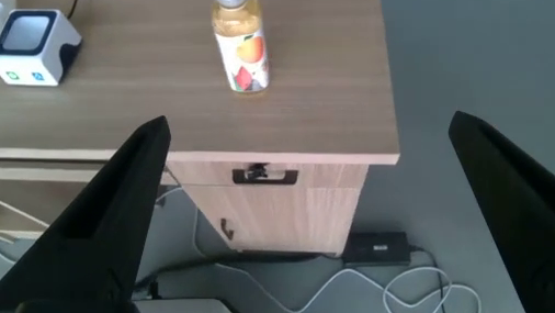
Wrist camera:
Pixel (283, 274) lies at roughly 1.125 metres from the camera.
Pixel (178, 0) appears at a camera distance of 0.682 metres.
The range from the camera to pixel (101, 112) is 0.565 metres.
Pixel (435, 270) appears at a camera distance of 1.116 metres.
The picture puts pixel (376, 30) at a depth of 0.612 metres.
